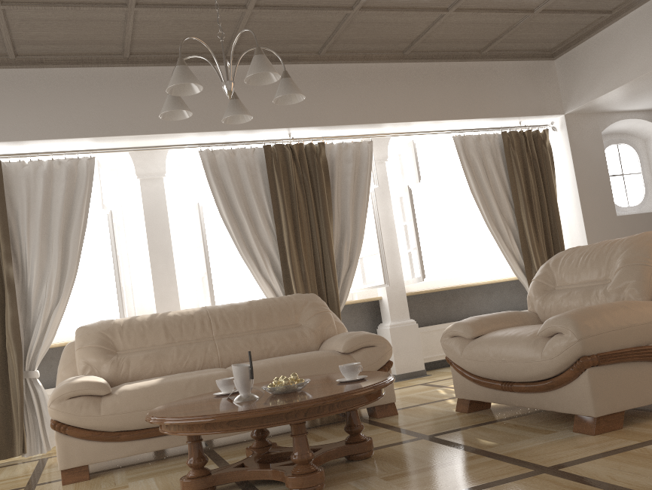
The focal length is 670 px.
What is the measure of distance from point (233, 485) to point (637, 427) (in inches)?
73.4

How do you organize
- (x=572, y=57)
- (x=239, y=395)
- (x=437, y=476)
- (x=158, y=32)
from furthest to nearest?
(x=572, y=57), (x=158, y=32), (x=239, y=395), (x=437, y=476)

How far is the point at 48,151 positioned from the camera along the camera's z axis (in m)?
5.09

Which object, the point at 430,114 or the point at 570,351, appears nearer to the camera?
the point at 570,351

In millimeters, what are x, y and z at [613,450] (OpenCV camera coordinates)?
(1166, 831, 2687)

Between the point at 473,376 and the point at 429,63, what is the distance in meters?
3.35

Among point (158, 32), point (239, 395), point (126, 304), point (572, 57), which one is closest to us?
point (239, 395)

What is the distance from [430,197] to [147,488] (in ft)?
15.4

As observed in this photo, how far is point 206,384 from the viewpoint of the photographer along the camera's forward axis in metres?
3.94

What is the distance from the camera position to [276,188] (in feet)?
18.5

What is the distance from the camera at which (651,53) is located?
556 cm

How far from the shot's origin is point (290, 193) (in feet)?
18.7

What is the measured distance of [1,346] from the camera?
485 centimetres

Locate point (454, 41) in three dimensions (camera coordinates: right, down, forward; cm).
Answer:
(112, -178, 589)

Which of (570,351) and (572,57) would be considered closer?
(570,351)

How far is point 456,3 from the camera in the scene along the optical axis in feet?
16.7

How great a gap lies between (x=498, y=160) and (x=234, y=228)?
2.70 metres

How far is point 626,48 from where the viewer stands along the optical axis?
5796mm

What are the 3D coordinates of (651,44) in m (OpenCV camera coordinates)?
(2.69, -1.65, 5.55)

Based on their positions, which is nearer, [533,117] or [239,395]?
[239,395]

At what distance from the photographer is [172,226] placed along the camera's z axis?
6100 mm

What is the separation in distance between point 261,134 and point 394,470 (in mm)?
3524

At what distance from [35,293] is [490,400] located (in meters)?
3.38
